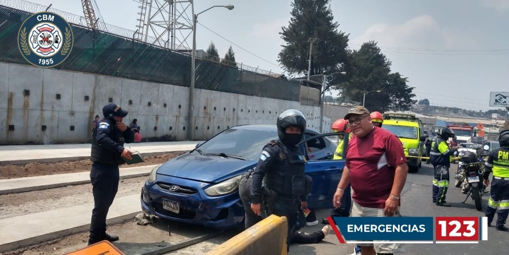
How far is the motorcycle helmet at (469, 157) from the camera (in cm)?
821.1
